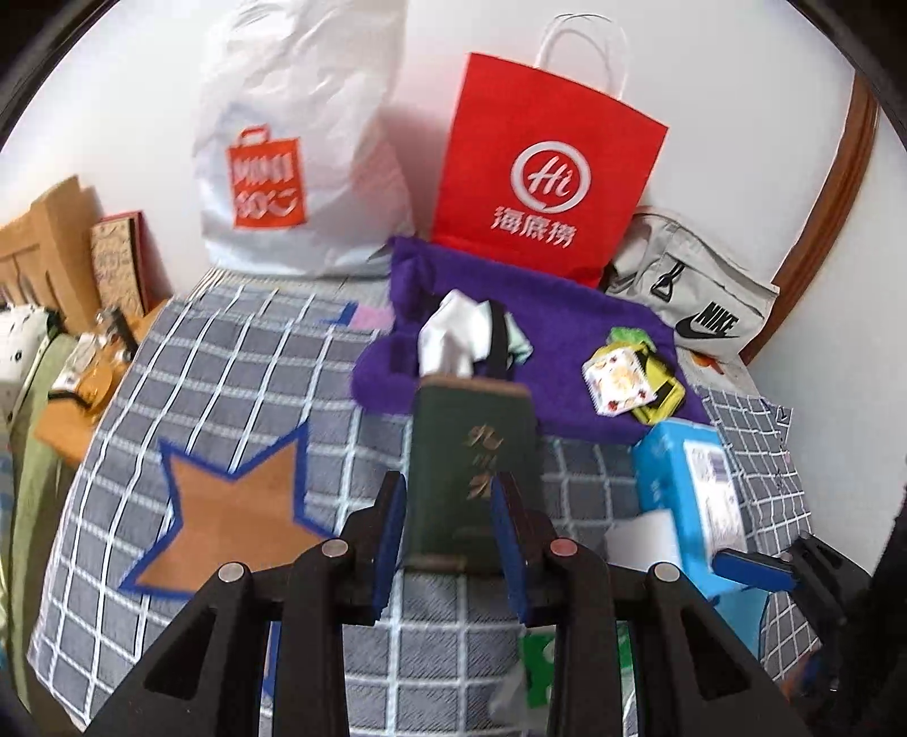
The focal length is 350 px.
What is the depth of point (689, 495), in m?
0.215
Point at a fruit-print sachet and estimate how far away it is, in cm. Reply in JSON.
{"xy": [615, 383], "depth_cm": 32.1}
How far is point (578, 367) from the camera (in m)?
0.353
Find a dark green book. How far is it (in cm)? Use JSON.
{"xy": [474, 443], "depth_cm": 20.2}
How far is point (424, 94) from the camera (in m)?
0.318
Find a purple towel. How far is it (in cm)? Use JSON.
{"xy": [567, 318], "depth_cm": 40.4}
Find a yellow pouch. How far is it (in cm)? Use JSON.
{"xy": [658, 392], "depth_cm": 32.1}
